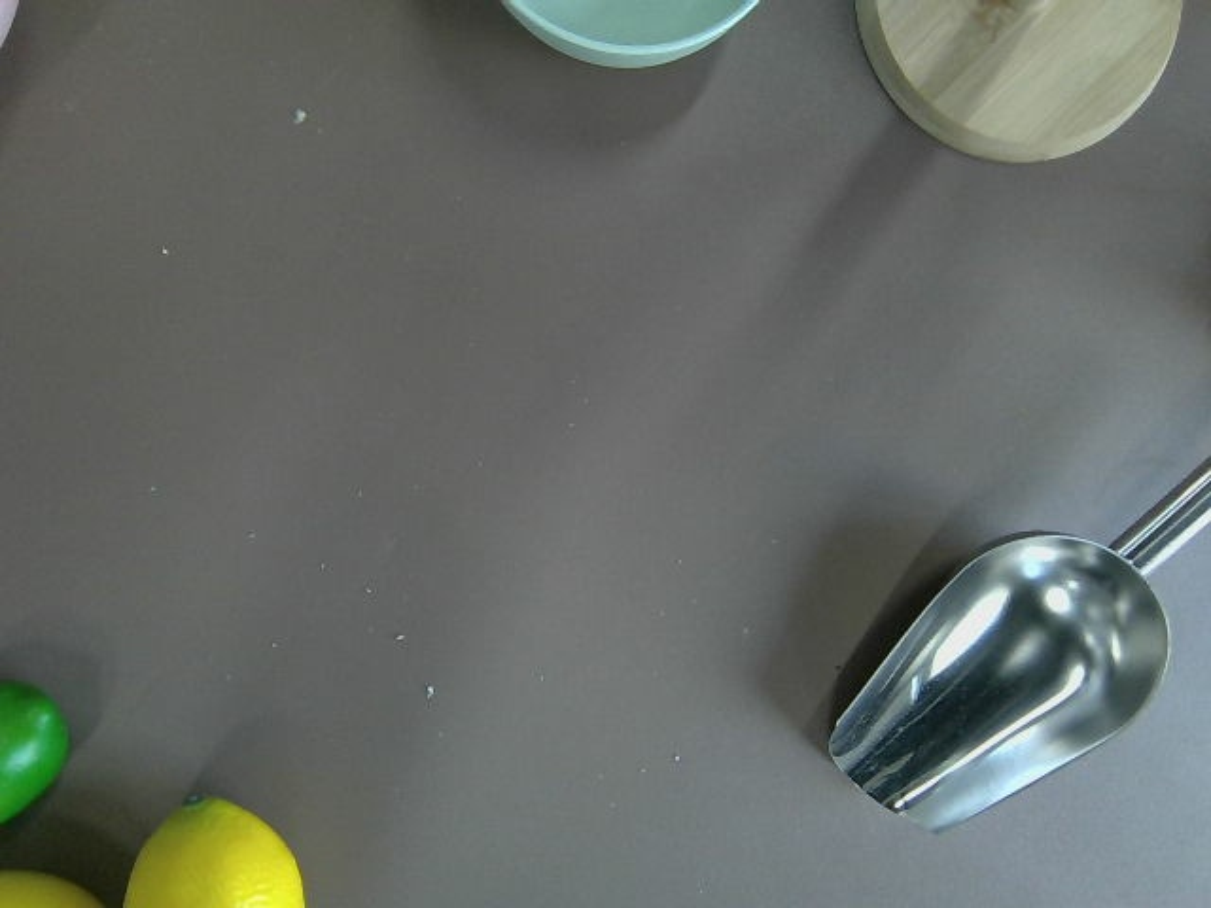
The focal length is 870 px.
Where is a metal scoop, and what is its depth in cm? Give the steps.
Position in the image: (1003, 672)
Edge pixels: (972, 560), (1129, 718)
Apparent span = √((1129 − 972)² + (718 − 560)²) = 223 px
Real span ≈ 9.5 cm
Distance from the camera = focal length × real span ÷ apparent span = 870 × 9.5 ÷ 223 = 37.1 cm
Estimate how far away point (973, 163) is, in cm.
39.7
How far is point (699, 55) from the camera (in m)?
0.389
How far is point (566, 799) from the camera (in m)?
0.388
